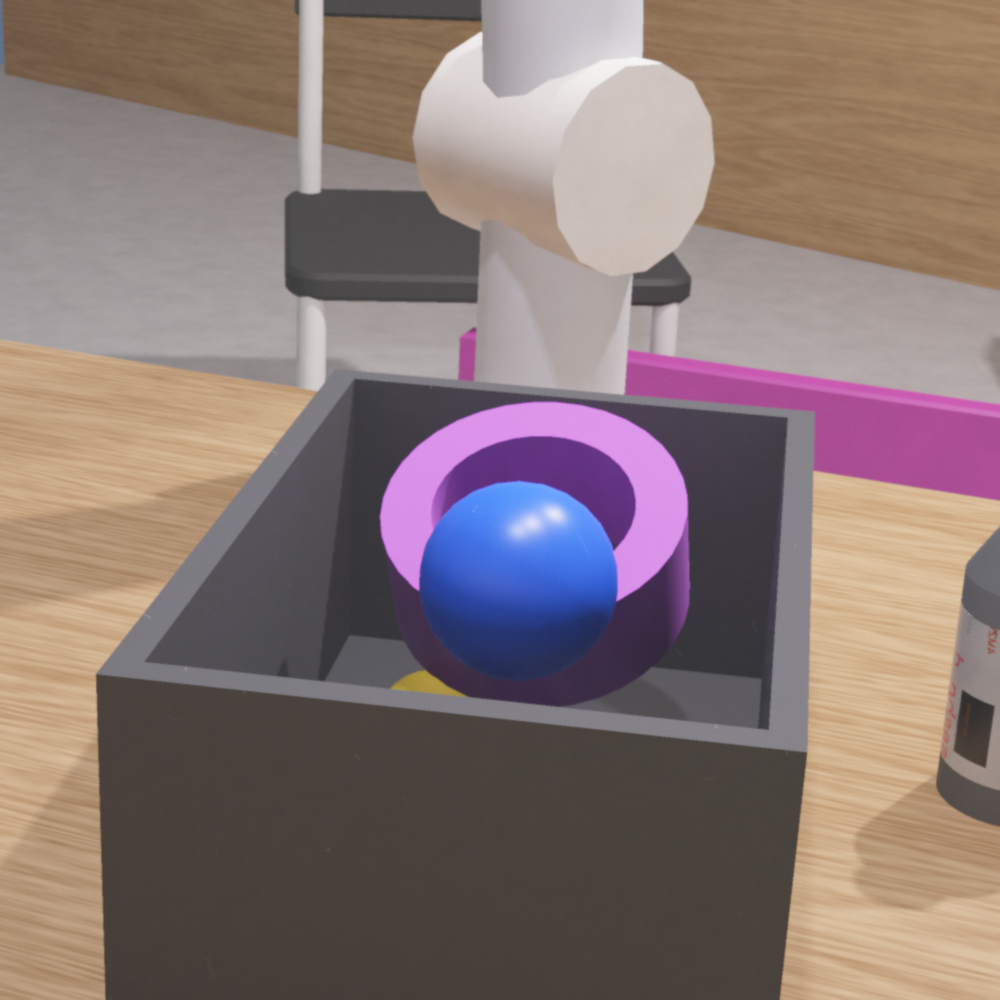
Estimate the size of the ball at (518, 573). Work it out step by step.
True size ~ 6.5 cm
Edges: (518, 482), (518, 680)
Size in pixels = 680 - 482 = 198 px
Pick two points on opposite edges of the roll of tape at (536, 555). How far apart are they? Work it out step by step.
True size ~ 11.0 cm
Edges: (385, 555), (688, 555)
Size in pixels = 688 - 385 = 303 px
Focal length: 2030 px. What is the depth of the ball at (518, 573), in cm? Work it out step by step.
Distance from the camera = focal length * true size / size in pixels = 2030 * 6.5 / 198 = 66.6 cm
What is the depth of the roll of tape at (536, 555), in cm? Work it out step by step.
Distance from the camera = focal length * true size / size in pixels = 2030 * 11.0 / 303 = 73.7 cm
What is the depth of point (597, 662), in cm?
72.9
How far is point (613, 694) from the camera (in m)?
0.839
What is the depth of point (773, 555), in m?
0.839
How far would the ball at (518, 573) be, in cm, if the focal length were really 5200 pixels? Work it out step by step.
Distance from the camera = focal length * true size / size in pixels = 5200 * 6.5 / 198 = 170.7 cm
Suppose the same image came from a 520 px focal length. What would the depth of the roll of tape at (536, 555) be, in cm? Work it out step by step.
Distance from the camera = focal length * true size / size in pixels = 520 * 11.0 / 303 = 18.9 cm
